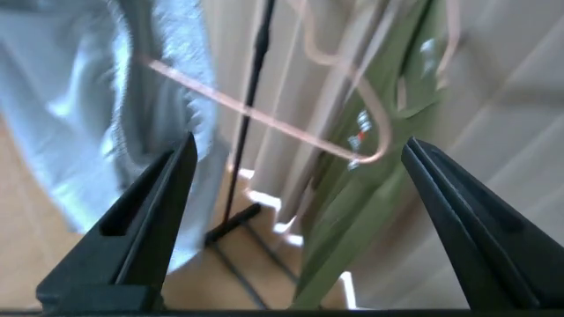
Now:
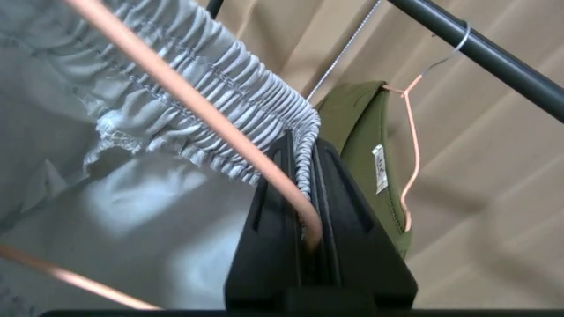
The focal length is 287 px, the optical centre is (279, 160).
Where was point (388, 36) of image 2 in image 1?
out of view
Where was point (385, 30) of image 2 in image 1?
out of view
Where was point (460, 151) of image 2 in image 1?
[552, 45]
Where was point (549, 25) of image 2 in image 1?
out of view
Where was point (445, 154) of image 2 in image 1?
[533, 53]
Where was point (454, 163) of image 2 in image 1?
[546, 60]
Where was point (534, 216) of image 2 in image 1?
out of view
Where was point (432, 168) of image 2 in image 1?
[519, 73]
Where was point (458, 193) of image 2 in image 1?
[556, 93]
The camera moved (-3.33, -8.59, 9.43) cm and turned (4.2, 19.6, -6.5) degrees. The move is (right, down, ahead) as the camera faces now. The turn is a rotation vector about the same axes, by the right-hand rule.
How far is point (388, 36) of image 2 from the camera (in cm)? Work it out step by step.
In image 1: out of view, so can't triangulate
Depth by eye: about 45.0 cm
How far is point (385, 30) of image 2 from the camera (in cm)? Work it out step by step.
In image 1: out of view, so can't triangulate
Depth by eye: about 44.8 cm
